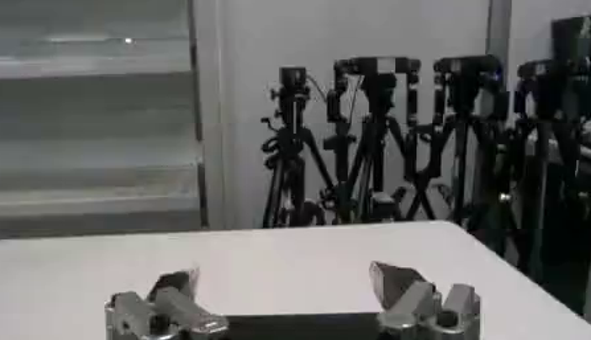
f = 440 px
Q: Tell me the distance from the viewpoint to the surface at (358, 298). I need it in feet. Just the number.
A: 1.6
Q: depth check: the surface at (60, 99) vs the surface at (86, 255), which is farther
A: surface at (60, 99)
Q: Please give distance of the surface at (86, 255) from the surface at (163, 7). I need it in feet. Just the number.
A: 3.6
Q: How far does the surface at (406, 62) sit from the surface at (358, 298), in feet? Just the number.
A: 3.3
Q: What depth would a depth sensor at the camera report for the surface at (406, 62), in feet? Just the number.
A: 4.4
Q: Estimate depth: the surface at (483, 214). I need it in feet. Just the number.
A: 4.3
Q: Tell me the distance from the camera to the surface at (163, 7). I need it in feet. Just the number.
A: 4.8
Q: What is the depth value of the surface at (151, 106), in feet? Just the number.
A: 4.9
